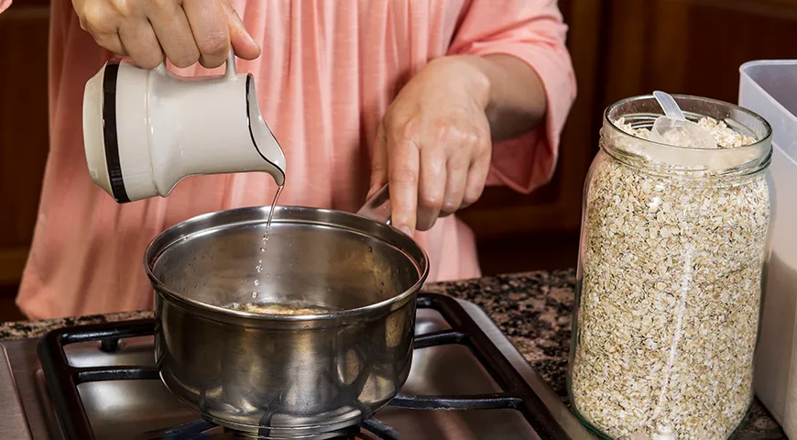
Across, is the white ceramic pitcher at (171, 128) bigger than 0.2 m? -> no
